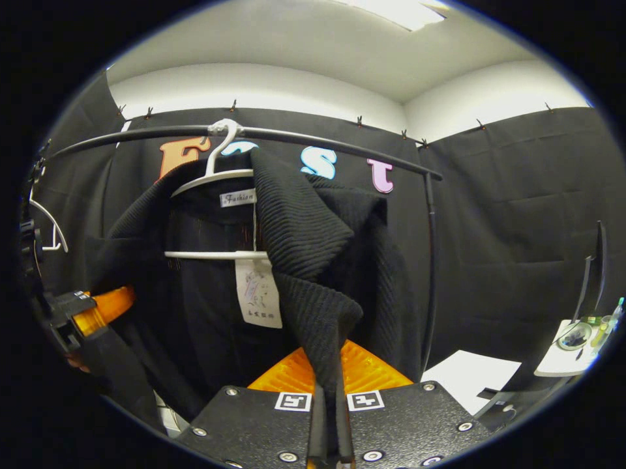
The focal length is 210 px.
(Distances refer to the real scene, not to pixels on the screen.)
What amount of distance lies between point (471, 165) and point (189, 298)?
61.97 inches

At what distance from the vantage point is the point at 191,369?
0.641ft

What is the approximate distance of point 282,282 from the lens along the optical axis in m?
0.119

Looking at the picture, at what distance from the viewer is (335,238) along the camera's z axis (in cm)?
13.3

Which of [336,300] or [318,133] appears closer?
[336,300]

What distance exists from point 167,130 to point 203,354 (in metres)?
0.343

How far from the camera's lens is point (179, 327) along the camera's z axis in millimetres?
210

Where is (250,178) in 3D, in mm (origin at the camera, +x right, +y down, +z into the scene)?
(-69, -70, 217)

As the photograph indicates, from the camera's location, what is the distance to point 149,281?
7.75 inches

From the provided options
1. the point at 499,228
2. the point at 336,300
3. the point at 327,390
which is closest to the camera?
the point at 327,390

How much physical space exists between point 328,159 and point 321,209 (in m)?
1.058

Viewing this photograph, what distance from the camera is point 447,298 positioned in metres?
1.078

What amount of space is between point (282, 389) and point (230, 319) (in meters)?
0.177

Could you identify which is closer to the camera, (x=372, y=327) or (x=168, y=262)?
(x=372, y=327)

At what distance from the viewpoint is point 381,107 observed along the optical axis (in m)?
1.998

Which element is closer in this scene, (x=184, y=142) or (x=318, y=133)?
(x=184, y=142)

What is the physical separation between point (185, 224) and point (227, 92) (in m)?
1.953

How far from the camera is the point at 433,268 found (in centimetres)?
38.3

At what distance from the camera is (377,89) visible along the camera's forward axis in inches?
75.69

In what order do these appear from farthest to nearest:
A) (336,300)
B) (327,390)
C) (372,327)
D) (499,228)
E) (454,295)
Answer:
(454,295) → (499,228) → (372,327) → (336,300) → (327,390)

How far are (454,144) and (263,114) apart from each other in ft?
4.404

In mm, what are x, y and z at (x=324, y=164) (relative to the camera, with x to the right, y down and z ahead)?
(59, -436, 1086)

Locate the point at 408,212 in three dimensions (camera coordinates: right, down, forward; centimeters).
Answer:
(62.0, -17.0, 125.4)
